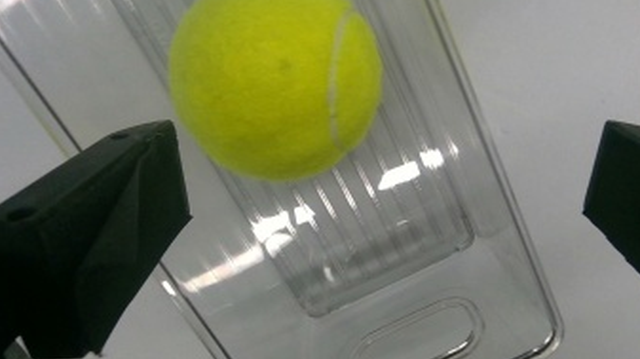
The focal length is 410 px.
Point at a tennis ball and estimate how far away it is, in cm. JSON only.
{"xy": [278, 65], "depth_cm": 10.6}
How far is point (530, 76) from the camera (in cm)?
18.3
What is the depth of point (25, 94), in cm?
16.3
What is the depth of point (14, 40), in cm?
15.7
